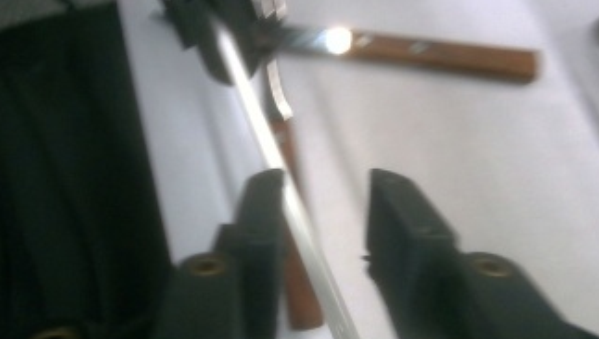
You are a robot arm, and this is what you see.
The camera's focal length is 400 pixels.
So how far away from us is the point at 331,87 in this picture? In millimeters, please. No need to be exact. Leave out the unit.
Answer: 212
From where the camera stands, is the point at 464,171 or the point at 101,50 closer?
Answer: point at 464,171
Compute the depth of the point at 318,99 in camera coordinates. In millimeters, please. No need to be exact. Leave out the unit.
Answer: 210
